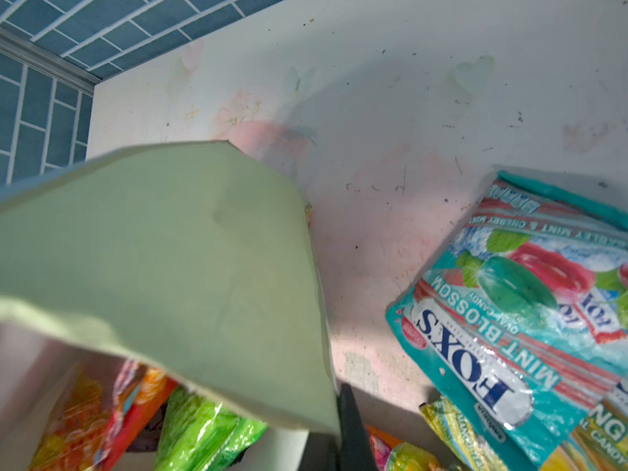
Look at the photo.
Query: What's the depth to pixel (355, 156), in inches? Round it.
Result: 11 in
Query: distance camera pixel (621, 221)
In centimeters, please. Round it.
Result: 15 cm
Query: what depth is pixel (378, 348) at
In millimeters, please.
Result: 250 mm
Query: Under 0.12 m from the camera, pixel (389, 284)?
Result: no
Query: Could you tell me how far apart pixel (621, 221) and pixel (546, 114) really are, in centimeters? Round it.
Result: 10 cm
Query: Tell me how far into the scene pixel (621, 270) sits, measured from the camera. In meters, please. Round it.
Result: 0.14 m
